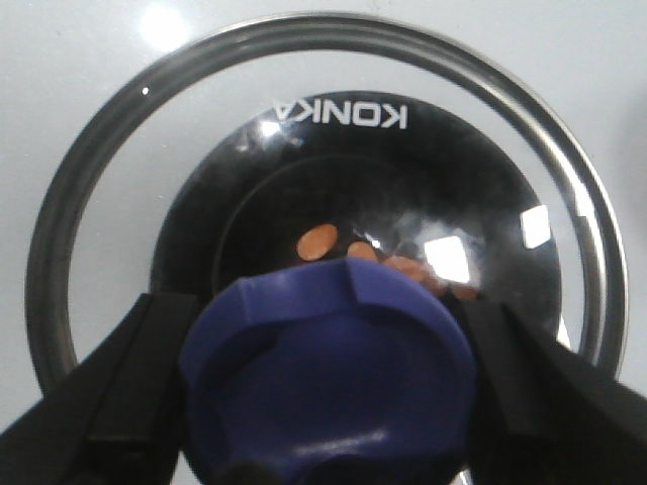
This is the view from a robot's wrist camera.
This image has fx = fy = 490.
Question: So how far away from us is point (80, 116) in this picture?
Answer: 29.2 cm.

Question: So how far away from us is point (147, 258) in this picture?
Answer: 29.0 cm.

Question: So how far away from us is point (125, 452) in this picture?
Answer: 7.2 cm.

